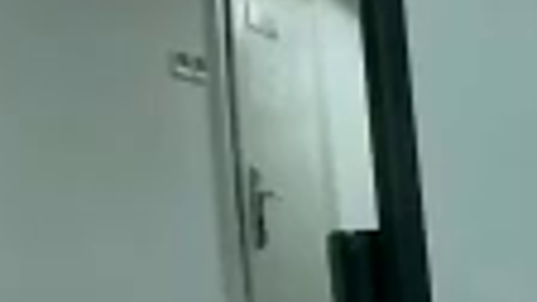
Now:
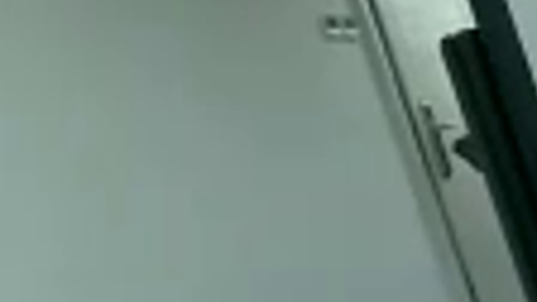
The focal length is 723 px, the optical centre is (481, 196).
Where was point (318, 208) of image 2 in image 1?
[121, 254]
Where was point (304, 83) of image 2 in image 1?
[140, 119]
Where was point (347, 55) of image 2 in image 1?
[191, 99]
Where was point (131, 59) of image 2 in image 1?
out of view
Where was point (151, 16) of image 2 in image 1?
out of view
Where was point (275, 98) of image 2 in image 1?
[106, 127]
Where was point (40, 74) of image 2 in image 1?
out of view
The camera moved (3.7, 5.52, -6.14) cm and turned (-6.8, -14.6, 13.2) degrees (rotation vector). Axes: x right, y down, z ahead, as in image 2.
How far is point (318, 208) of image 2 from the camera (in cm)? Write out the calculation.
In image 1: (121, 254)
Lens distortion: too large to triangulate
Depth ≈ 220.4 cm
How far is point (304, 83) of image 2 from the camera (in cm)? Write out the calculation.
In image 1: (140, 119)
Lens distortion: too large to triangulate
Depth ≈ 232.3 cm
